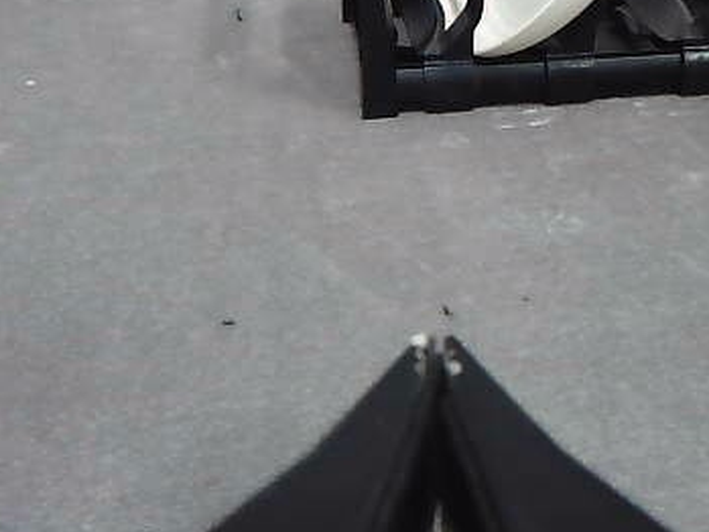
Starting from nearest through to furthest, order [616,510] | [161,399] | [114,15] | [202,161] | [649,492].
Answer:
[616,510]
[649,492]
[161,399]
[202,161]
[114,15]

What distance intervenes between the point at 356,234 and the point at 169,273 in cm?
6.8

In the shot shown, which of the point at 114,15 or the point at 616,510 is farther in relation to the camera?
the point at 114,15

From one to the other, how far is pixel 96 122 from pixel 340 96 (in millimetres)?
108

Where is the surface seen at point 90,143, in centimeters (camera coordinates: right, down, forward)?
(-11.1, -5.3, 40.0)

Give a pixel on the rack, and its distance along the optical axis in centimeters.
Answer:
(685, 39), 42.6 centimeters

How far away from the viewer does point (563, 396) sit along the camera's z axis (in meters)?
0.284

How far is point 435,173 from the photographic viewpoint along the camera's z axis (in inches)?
14.85

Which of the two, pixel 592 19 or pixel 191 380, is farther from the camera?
pixel 592 19

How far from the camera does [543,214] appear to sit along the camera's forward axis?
0.354m

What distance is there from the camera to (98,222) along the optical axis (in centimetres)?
35.6

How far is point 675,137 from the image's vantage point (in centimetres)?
39.5

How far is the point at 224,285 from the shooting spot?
0.327 meters

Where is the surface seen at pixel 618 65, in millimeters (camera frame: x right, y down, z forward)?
(122, -93, 413)

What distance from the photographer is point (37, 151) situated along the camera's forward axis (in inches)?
15.60

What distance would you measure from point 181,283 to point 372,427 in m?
0.234

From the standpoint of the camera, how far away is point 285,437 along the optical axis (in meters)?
0.275

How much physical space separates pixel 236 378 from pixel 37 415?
0.188ft
